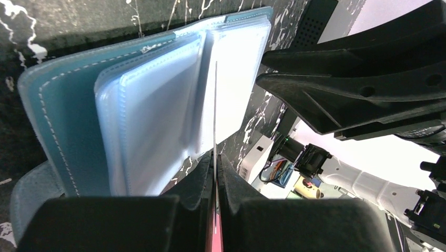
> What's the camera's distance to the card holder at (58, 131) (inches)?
It's roughly 2.8 inches from the lens.
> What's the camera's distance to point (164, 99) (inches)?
It's roughly 4.1 inches from the lens.
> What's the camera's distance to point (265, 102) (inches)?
It's roughly 11.9 inches from the lens.
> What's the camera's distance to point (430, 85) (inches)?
It's roughly 5.3 inches from the lens.
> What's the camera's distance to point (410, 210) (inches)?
It's roughly 16.7 inches from the lens.
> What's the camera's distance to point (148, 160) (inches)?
It's roughly 4.5 inches from the lens.
